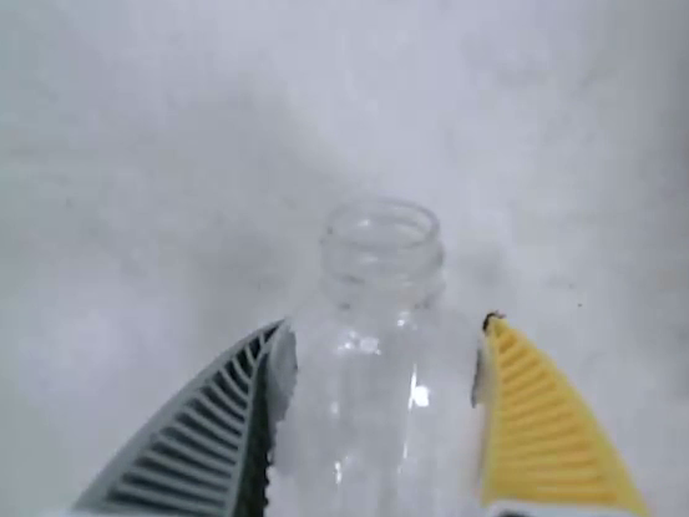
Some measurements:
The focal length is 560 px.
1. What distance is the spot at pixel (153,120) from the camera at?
It's roughly 5.2 in from the lens.
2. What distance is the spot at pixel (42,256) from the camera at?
It's roughly 5.6 in from the lens.
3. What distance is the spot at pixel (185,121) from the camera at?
It's roughly 5.2 in from the lens.
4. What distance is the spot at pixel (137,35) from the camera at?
It's roughly 5.0 in from the lens.
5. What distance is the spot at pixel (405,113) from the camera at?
It's roughly 5.0 in from the lens.
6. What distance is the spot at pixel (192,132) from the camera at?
It's roughly 5.2 in from the lens.
